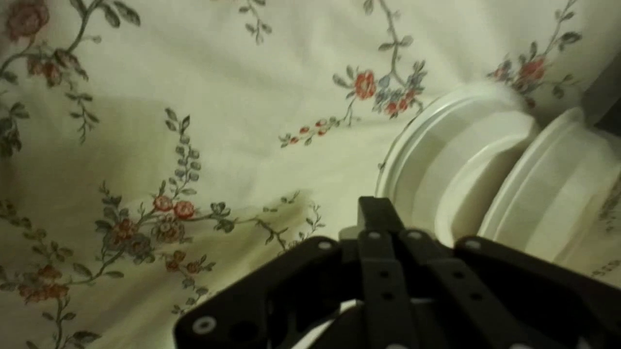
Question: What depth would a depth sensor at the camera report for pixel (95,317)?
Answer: Roughly 0.211 m.

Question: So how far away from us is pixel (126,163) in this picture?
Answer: Depth: 0.183 m.

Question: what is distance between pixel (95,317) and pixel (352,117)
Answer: Roughly 0.192 m in a straight line.

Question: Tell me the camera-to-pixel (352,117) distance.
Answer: I'd estimate 0.206 m.

